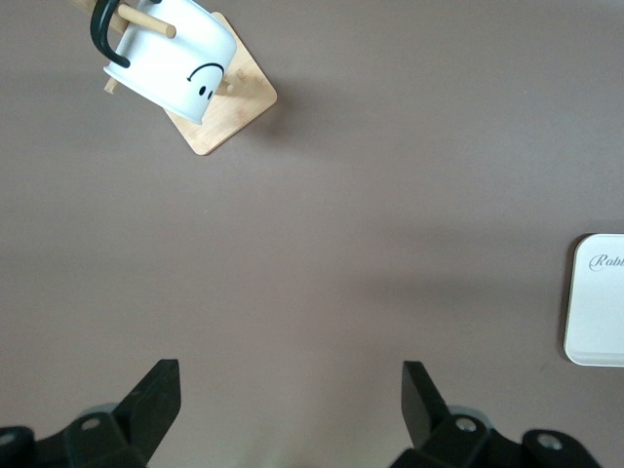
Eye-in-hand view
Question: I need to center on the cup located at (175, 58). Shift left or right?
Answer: I'm going with left.

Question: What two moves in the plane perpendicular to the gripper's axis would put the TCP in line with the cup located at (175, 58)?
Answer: Move 4.0 in left and 7.6 in up.

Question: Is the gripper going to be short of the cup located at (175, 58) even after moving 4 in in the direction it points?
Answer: yes

